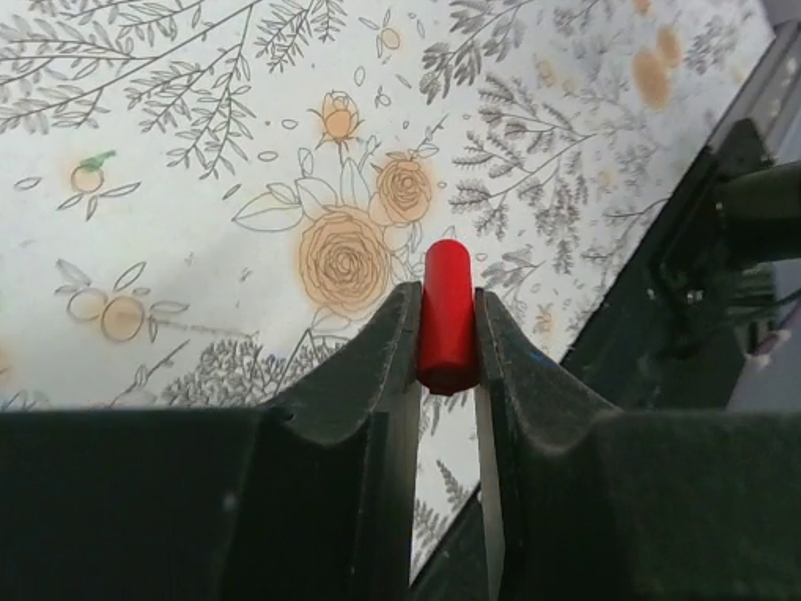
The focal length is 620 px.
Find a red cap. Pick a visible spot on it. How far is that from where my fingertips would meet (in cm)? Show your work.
Where the fingertips would meet: pixel (449, 304), depth: about 14.9 cm
Red cap: pixel (447, 357), depth: about 11.5 cm
Ahead = object depth - fingertip depth = 11.5 - 14.9 = -3.4 cm
Right of the fingertips: about 0.0 cm
Down from the fingertips: about 0.6 cm
Distance = sqrt(ahead^2 + right^2 + down^2) = sqrt((-3.4)^2 + 0.0^2 + 0.6^2) = 3.5 cm
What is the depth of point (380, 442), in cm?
6.8
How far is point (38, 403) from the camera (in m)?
0.161
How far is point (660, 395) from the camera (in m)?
0.349
